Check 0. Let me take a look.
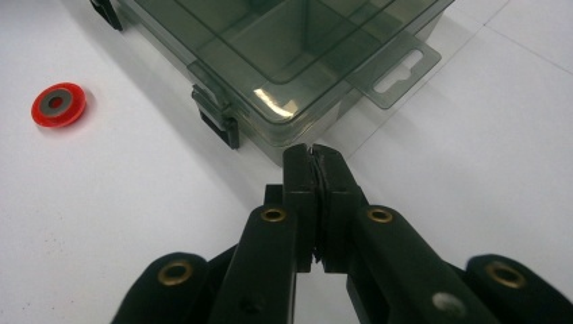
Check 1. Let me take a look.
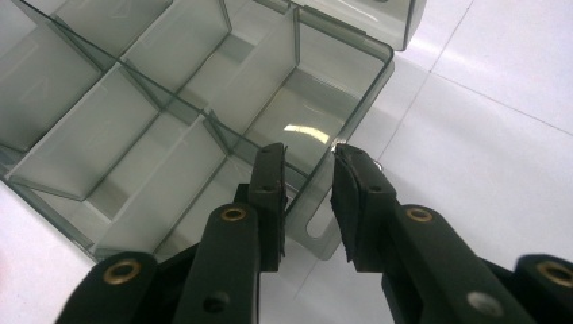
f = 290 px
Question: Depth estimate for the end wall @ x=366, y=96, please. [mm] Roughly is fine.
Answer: About 104 millimetres.

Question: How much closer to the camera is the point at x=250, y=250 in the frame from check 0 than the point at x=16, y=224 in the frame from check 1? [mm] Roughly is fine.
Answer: 88 millimetres.

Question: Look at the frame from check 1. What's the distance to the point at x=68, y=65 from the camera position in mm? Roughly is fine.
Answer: About 153 millimetres.

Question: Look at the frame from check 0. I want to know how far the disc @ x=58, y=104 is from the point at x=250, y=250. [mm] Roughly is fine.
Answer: About 163 millimetres.

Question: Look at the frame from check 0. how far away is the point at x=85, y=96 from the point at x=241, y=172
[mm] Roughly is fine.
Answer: About 105 millimetres.

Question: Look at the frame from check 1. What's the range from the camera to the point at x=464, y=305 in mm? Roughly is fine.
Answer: About 45 millimetres.

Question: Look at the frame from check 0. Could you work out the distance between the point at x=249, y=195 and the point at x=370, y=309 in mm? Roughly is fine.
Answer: About 91 millimetres.

